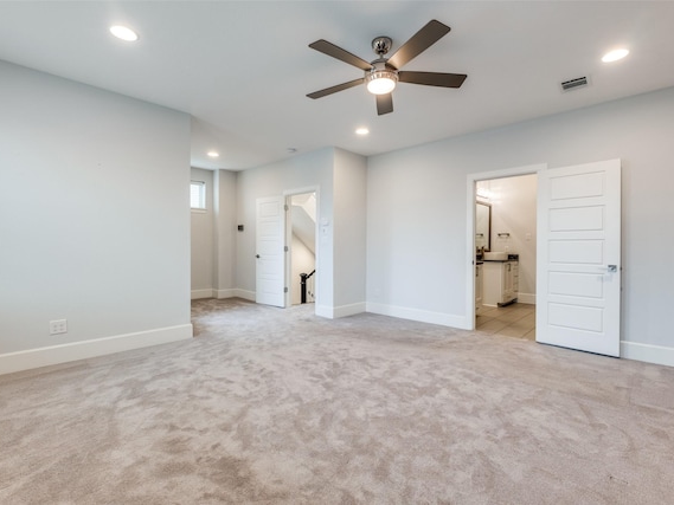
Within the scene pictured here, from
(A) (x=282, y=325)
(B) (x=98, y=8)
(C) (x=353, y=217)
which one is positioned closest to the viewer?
(B) (x=98, y=8)

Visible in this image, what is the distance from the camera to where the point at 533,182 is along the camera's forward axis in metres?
6.87

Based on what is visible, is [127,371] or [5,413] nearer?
[5,413]

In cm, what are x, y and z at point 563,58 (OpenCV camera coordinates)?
(189, -163, 281)

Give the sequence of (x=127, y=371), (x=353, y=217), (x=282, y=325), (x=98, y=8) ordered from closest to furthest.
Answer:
(x=98, y=8) < (x=127, y=371) < (x=282, y=325) < (x=353, y=217)

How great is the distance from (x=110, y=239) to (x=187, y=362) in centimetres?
155

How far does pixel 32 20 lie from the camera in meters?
2.37

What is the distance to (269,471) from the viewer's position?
1.73 meters

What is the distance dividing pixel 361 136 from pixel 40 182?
3712 millimetres

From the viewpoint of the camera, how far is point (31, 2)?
2192mm

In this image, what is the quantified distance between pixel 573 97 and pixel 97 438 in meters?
5.04

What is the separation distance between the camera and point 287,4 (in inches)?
85.8

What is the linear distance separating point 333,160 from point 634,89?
11.8 feet

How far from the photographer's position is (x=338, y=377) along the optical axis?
294cm

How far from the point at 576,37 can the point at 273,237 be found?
5.01 meters

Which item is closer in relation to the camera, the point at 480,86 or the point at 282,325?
the point at 480,86

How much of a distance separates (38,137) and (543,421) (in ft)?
15.7

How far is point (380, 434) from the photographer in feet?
6.79

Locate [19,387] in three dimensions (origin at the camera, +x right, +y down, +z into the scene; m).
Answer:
(-2.57, 1.09, 2.66)

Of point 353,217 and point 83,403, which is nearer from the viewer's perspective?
point 83,403

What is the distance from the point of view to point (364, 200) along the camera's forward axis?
5843 mm

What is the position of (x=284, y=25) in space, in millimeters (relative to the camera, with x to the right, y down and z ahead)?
(-377, -1637, 2388)

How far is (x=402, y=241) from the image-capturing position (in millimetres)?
5405
